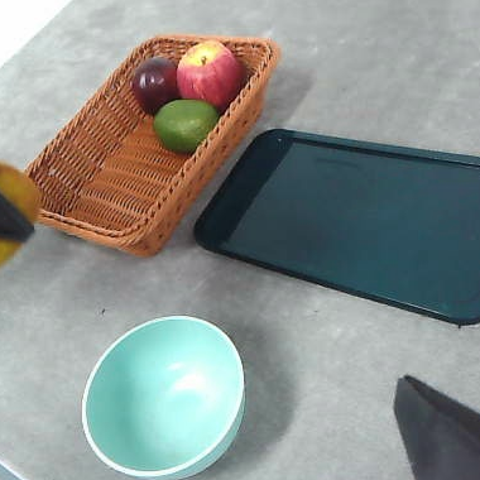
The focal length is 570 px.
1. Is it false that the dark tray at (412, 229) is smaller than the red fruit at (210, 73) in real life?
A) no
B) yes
B)
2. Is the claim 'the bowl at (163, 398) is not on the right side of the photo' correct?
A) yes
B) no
A)
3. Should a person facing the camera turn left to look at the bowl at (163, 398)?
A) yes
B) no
B)
